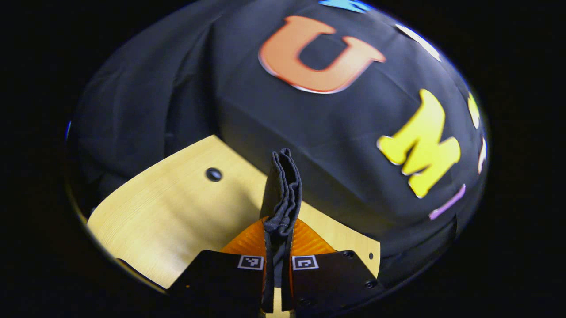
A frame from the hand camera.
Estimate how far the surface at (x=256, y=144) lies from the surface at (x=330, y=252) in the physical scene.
Measured point to point, the surface at (x=330, y=252) and the surface at (x=256, y=144) are 39.0 cm apart.
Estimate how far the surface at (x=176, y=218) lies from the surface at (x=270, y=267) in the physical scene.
Measured point to point, the surface at (x=270, y=267) and the surface at (x=176, y=218) are 32.2 cm apart.
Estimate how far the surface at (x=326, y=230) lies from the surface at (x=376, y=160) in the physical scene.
Measured point to point, the surface at (x=376, y=160) and the surface at (x=326, y=230) are 35.4 cm apart.
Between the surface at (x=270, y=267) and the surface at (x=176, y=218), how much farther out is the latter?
The depth offset of the surface at (x=176, y=218) relative to the surface at (x=270, y=267) is 18.5 cm.
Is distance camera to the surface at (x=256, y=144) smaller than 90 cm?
Yes.
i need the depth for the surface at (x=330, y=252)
In this image, the depth of the surface at (x=330, y=252) is roughly 6.4 cm.
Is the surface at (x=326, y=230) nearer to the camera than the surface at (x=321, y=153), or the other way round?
Of the surface at (x=321, y=153) and the surface at (x=326, y=230), the lower depth value goes to the surface at (x=321, y=153).
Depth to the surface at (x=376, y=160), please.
In this image, the depth of the surface at (x=376, y=160) is roughly 34.0 cm.
